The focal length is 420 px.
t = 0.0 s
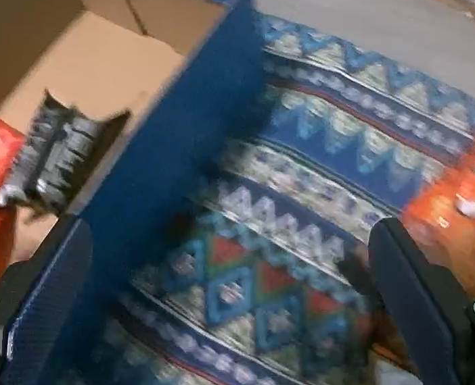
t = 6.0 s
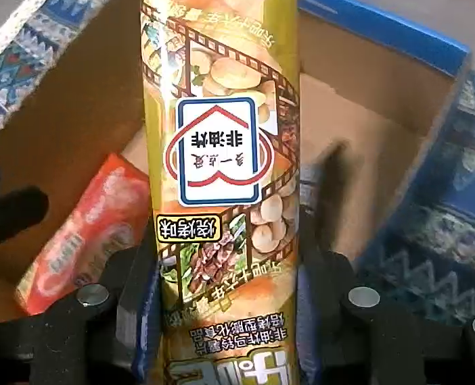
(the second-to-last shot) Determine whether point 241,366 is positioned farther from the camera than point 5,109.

No

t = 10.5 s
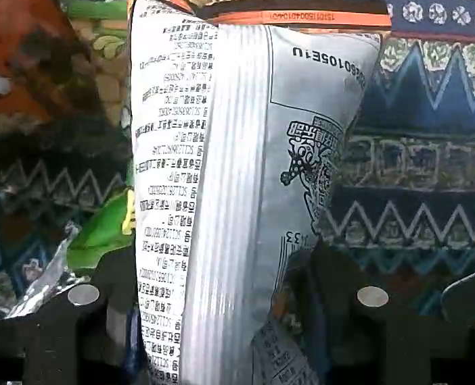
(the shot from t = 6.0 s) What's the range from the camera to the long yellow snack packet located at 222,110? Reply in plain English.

Measured from the camera, the long yellow snack packet located at 222,110 is 8.9 centimetres away.

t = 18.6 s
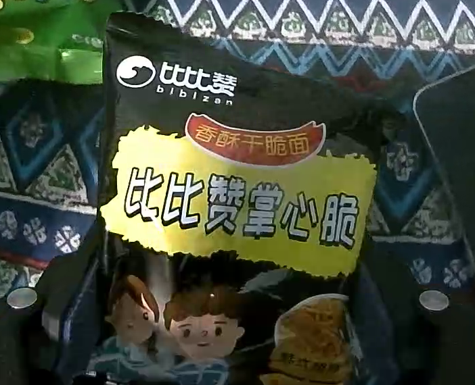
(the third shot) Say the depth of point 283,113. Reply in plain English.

The distance between the lens and point 283,113 is 8.8 centimetres.

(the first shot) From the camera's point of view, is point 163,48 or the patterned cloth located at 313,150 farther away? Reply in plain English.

Measured from the camera, the farther of the patterned cloth located at 313,150 and point 163,48 is point 163,48.

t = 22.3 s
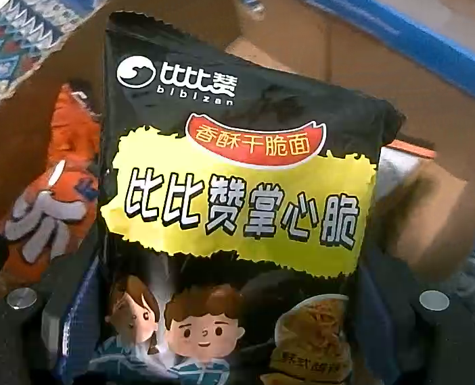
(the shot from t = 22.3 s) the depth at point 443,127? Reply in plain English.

Seen from the camera, point 443,127 lies at a depth of 23.2 centimetres.

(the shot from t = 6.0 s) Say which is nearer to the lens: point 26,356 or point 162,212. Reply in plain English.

Of the two, point 26,356 and point 162,212, the one nearest the camera is point 26,356.

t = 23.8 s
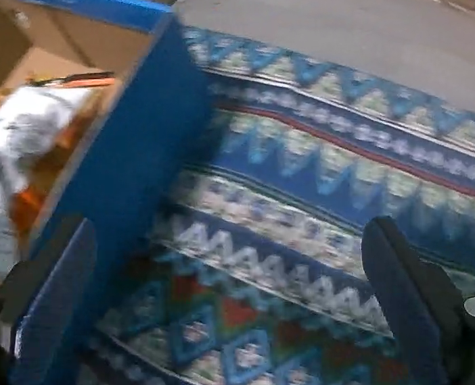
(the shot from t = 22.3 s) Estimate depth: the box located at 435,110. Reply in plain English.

The image puts the box located at 435,110 at a depth of 22.3 centimetres.

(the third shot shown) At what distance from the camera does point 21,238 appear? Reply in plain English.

The estimated depth of point 21,238 from the camera is 22.6 centimetres.

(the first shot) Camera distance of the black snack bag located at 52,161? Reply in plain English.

From the lens, the black snack bag located at 52,161 is about 26.6 centimetres away.

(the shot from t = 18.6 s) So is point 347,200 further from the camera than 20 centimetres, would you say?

No

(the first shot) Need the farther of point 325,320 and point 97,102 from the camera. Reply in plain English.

Depth comparison of point 325,320 and point 97,102: the farther is point 97,102.

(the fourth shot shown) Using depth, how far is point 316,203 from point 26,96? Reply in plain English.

Point 26,96 lies at a distance from point 316,203 of about 12.8 centimetres.

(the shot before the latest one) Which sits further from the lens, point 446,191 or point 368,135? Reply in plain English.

Between point 368,135 and point 446,191, the more distant from the lens is point 446,191.

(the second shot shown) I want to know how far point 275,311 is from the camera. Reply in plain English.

In camera coordinates, point 275,311 has a depth of 9.4 centimetres.

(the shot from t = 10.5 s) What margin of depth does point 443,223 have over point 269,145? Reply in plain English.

Measured from the camera, point 443,223 sits behind point 269,145 by 10.4 centimetres.

